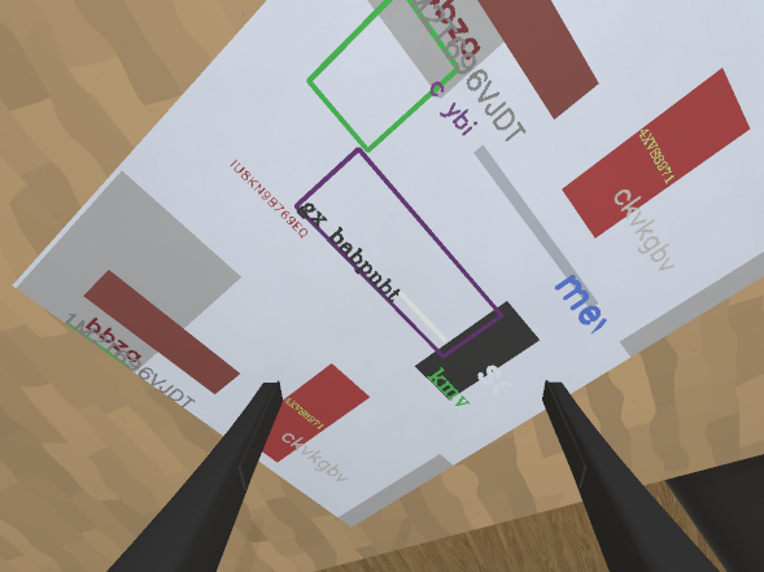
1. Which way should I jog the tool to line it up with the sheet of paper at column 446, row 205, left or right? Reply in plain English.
That's right.
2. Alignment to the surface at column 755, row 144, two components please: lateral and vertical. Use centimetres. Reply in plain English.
About 13.4cm right and 5.1cm up.
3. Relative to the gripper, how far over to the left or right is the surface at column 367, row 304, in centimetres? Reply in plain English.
2.0cm left, approximately.
